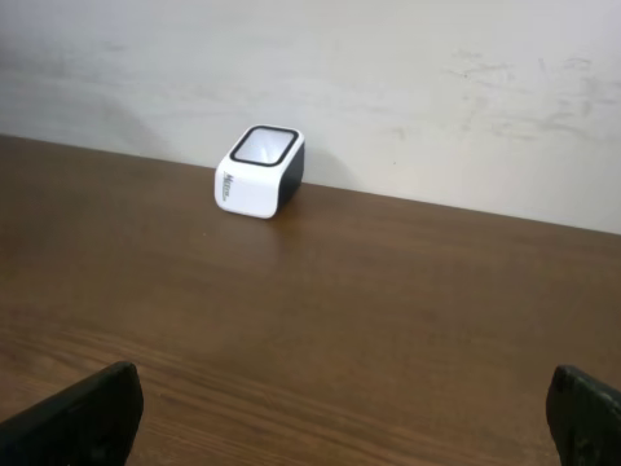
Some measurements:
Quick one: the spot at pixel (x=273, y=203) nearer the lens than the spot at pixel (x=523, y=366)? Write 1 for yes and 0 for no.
0

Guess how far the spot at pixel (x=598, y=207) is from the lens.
21.1 inches from the camera.

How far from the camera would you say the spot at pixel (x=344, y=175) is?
The camera is 25.1 inches from the spot at pixel (x=344, y=175).

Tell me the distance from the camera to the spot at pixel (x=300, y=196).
I'd say 24.3 inches.

